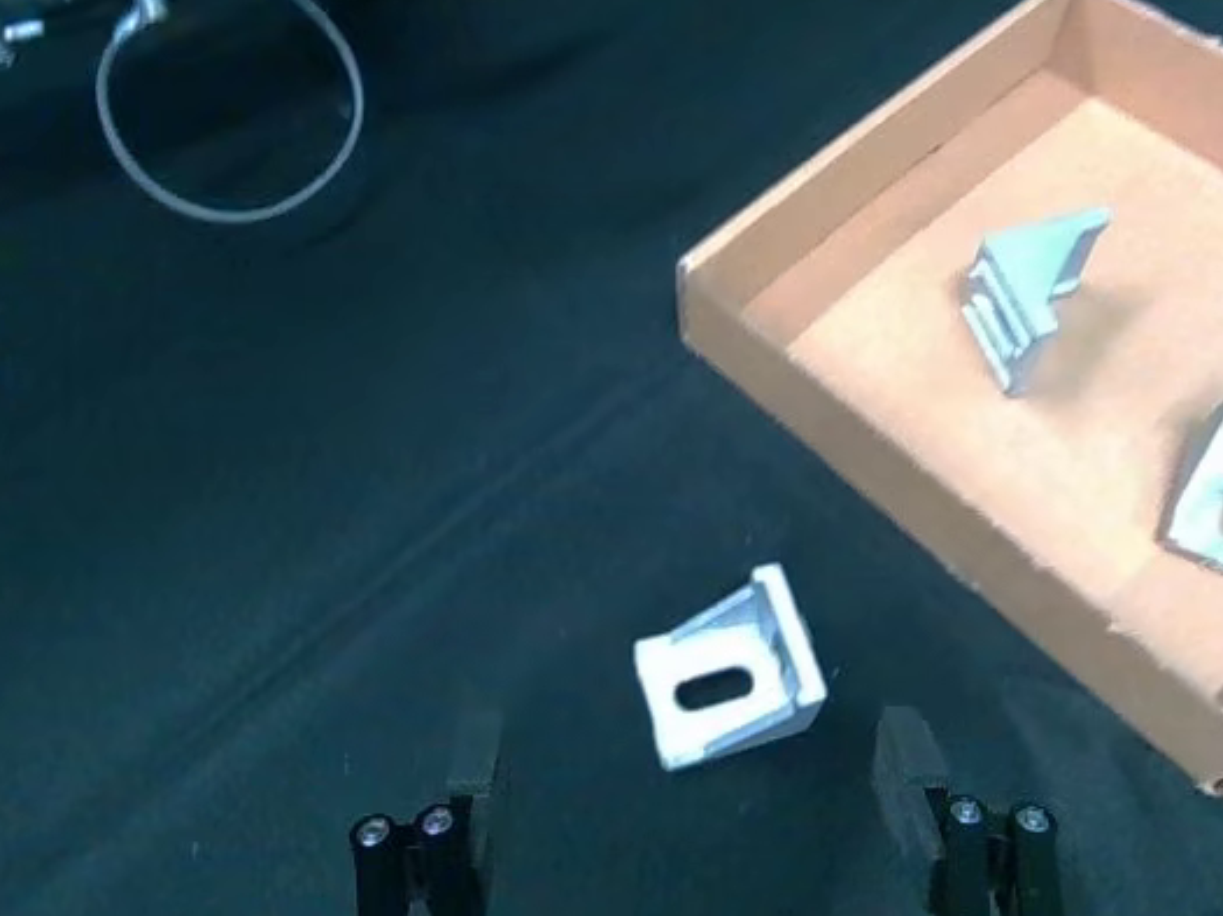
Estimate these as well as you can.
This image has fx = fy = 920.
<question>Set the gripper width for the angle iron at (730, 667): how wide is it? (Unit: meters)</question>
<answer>0.036 meters</answer>
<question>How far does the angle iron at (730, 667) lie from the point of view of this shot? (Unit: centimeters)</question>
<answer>25.1 centimeters</answer>
